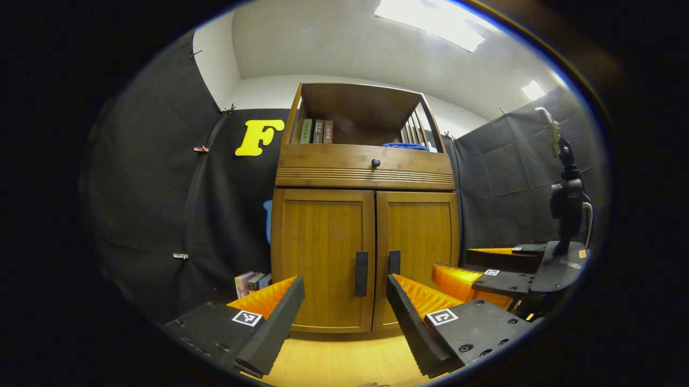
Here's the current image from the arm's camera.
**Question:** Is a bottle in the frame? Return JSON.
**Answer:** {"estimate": false}

**Question:** Find a wooden shoe cabinet. Give the pixel, then the depth in cm. Return JSON.
**Answer:** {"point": [366, 172], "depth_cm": 48.2}

**Question:** Would you say the spot at pixel (368, 307) is behind the spot at pixel (465, 123), depth-wise, from the camera's view? Return JSON.
**Answer:** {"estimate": false}

**Question:** Depth to the spot at pixel (443, 109), please. Use cm. Return JSON.
**Answer:** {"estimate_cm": 179.2}

